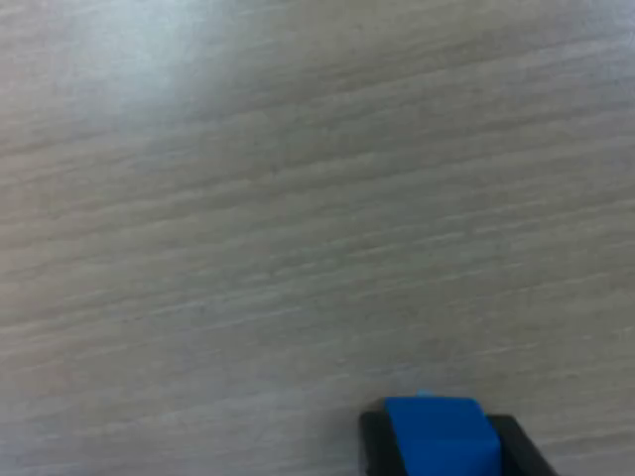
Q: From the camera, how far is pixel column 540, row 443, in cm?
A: ~17.0 cm.
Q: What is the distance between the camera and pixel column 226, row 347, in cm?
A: ~16.9 cm.
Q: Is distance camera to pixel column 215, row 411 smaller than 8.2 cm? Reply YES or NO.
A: NO.
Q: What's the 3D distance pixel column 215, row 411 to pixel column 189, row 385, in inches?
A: ~0.4 in.
